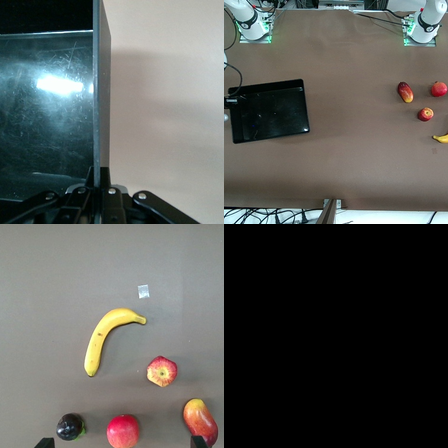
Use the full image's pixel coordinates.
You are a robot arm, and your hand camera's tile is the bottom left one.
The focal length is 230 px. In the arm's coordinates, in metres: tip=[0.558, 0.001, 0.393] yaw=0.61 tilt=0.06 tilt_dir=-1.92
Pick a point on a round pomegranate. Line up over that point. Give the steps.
Round pomegranate: at (122, 432)
Where the gripper would land: (142, 360)
Offset right in the image ≈ -0.046 m
Offset up in the image ≈ -0.152 m
Image right, in the arm's axes = (cos(yaw), sin(yaw)) = (cos(0.61), sin(0.61)) = (0.820, 0.573)
Image up, in the arm's axes = (-sin(yaw), cos(yaw)) = (-0.573, 0.820)
Move = offset right * image right + offset up * image up = -0.046 * (0.820, 0.573) + (-0.152) * (-0.573, 0.820) = (0.049, -0.151) m
Target = tip + move = (0.558, 0.001) + (0.049, -0.151) = (0.607, -0.150) m
Distance to move = sqrt(0.049^2 + (-0.151)^2) = 0.159 m
Lined up before moving (within 0.02 m)? 0.159 >= 0.02, so no
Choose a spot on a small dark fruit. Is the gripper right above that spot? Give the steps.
Small dark fruit: at (70, 427)
Where the gripper would land: (142, 360)
Offset right in the image ≈ -0.171 m
Offset up in the image ≈ -0.147 m
Image right, in the arm's axes = (cos(yaw), sin(yaw)) = (cos(0.61), sin(0.61)) = (0.820, 0.573)
Image up, in the arm's axes = (-sin(yaw), cos(yaw)) = (-0.573, 0.820)
Move = offset right * image right + offset up * image up = -0.171 * (0.820, 0.573) + (-0.147) * (-0.573, 0.820) = (-0.056, -0.219) m
Target = tip + move = (0.558, 0.001) + (-0.056, -0.219) = (0.502, -0.218) m
Distance to move = sqrt((-0.056)^2 + (-0.219)^2) = 0.226 m
Lined up (within 0.02 m)? 0.226 >= 0.02, so no
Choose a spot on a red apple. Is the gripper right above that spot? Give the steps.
Red apple: at (162, 370)
Where the gripper would land: (142, 360)
Offset right in the image ≈ 0.044 m
Offset up in the image ≈ -0.014 m
Image right, in the arm's axes = (cos(yaw), sin(yaw)) = (cos(0.61), sin(0.61)) = (0.820, 0.573)
Image up, in the arm's axes = (-sin(yaw), cos(yaw)) = (-0.573, 0.820)
Move = offset right * image right + offset up * image up = 0.044 * (0.820, 0.573) + (-0.014) * (-0.573, 0.820) = (0.044, 0.014) m
Target = tip + move = (0.558, 0.001) + (0.044, 0.014) = (0.602, 0.015) m
Distance to move = sqrt(0.044^2 + 0.014^2) = 0.046 m
Lined up (within 0.02 m)? 0.046 >= 0.02, so no
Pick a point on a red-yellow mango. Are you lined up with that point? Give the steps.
Red-yellow mango: at (201, 422)
Where the gripper would land: (142, 360)
Offset right in the image ≈ 0.131 m
Offset up in the image ≈ -0.135 m
Image right, in the arm's axes = (cos(yaw), sin(yaw)) = (cos(0.61), sin(0.61)) = (0.820, 0.573)
Image up, in the arm's axes = (-sin(yaw), cos(yaw)) = (-0.573, 0.820)
Move = offset right * image right + offset up * image up = 0.131 * (0.820, 0.573) + (-0.135) * (-0.573, 0.820) = (0.185, -0.036) m
Target = tip + move = (0.558, 0.001) + (0.185, -0.036) = (0.743, -0.035) m
Distance to move = sqrt(0.185^2 + (-0.036)^2) = 0.188 m
Lined up (within 0.02 m)? 0.188 >= 0.02, so no
